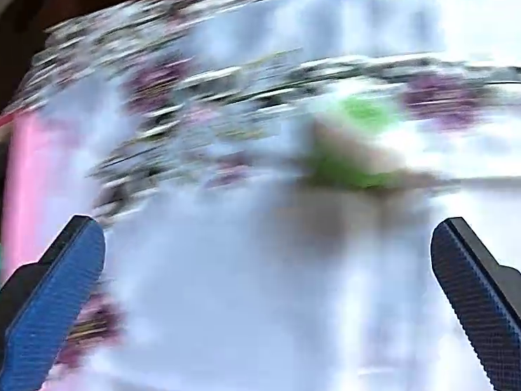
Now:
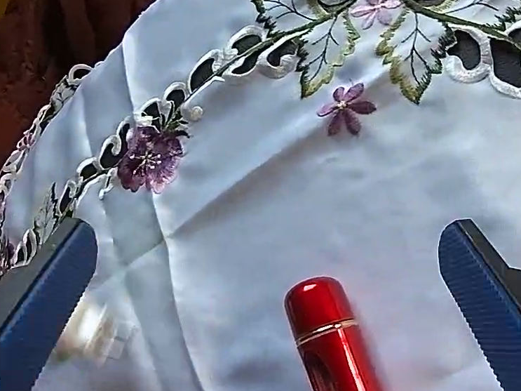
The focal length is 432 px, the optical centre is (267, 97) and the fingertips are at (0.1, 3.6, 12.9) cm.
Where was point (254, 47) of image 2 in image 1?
out of view
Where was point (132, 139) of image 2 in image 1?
[429, 75]
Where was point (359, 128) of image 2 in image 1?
out of view
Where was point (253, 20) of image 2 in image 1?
out of view
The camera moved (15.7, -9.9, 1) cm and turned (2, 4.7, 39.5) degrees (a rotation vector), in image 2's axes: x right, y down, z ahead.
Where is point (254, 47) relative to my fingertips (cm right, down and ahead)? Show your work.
Same point in image 1: out of view, so can't triangulate
Depth by eye: about 26.7 cm
Right of the camera = (x - centre x) * depth / focal length = (254 - 267) * 26.7 / 432 = -0.8 cm
Down from the camera = (y - centre y) * depth / focal length = (47 - 97) * 26.7 / 432 = -3.1 cm
From the fingertips = (right, down, depth) - fingertips = (-0.8, -3.1, 26.7) - (0.1, 3.6, 12.9) = (-0.9, -6.7, 13.8) cm
Between the fingers? no
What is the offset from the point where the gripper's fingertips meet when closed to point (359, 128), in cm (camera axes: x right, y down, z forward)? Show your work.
Same point in image 1: out of view, so can't triangulate
Depth by eye: about 20.2 cm
Right of the camera = (x - centre x) * depth / focal length = (359 - 267) * 20.2 / 432 = 4.3 cm
Down from the camera = (y - centre y) * depth / focal length = (128 - 97) * 20.2 / 432 = 1.4 cm
From the fingertips = (right, down, depth) - fingertips = (4.3, 1.4, 20.2) - (0.1, 3.6, 12.9) = (4.2, -2.2, 7.3) cm
Between the fingers? no
